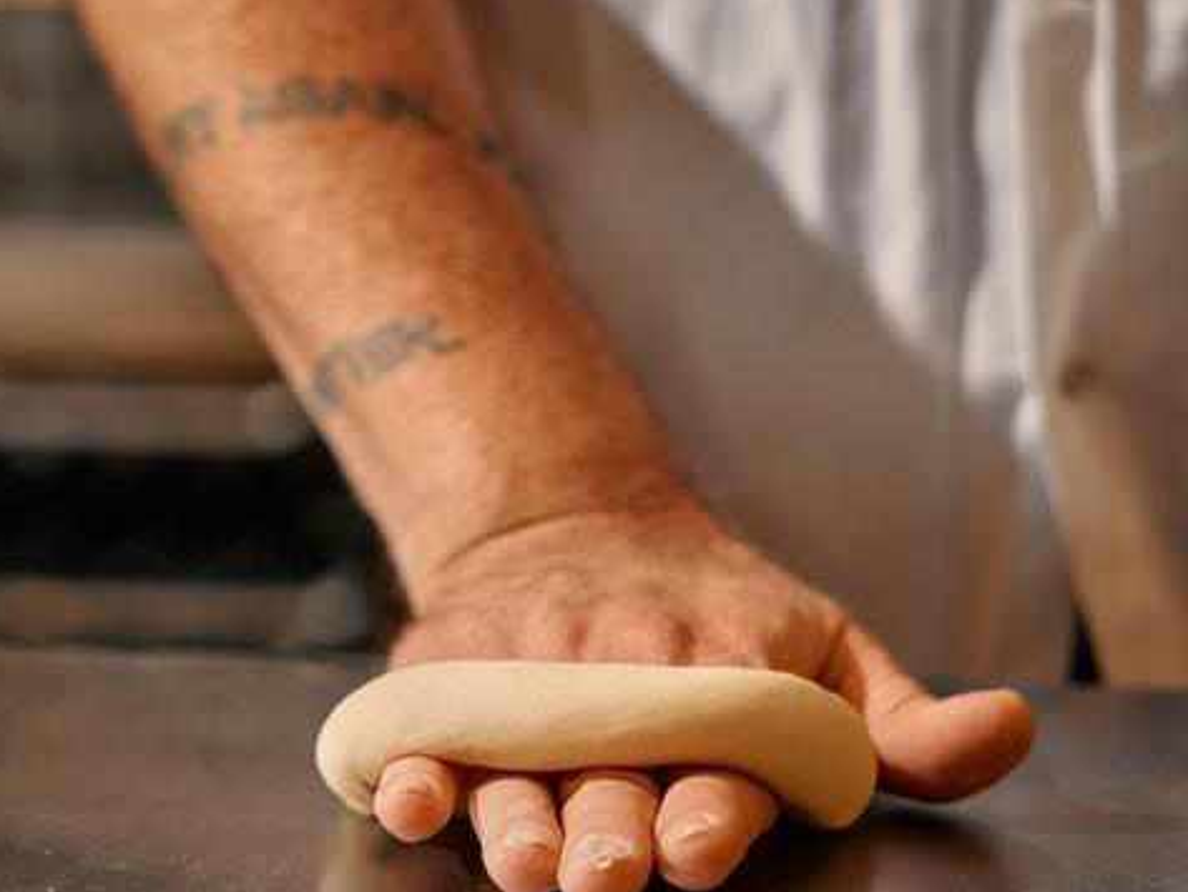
- How far away does the bagel dough @ (604, 727) sit from the point where this was shot?
- 66.5 cm
- I need to know if point (659, 702) is closer than 30 cm to the camera. (yes/no)
- no
- In this picture, how far from the camera is point (428, 144)?
- 86.2 cm
- How distant is the bagel dough @ (604, 727) from point (659, 702)?
- 1.4 cm
